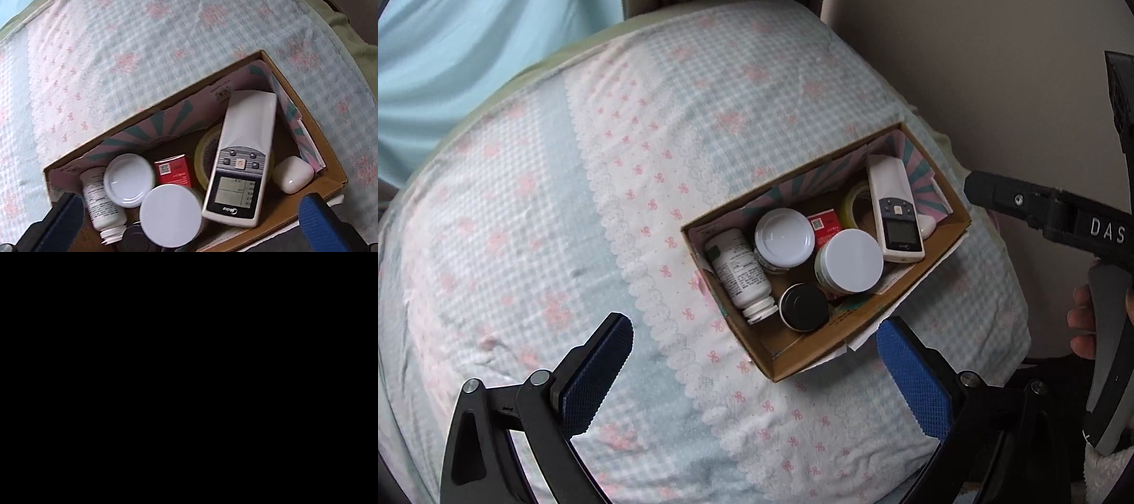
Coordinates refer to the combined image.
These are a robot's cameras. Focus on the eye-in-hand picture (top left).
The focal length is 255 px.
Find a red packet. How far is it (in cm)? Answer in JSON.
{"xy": [174, 170], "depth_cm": 31.1}
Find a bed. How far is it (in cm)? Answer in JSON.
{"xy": [148, 14], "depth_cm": 44.6}
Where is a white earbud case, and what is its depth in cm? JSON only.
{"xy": [293, 174], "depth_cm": 26.5}
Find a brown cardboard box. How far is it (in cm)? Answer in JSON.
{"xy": [287, 206], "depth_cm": 23.6}
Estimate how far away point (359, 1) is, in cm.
44.2
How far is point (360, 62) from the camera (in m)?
0.323
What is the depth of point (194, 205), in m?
0.251
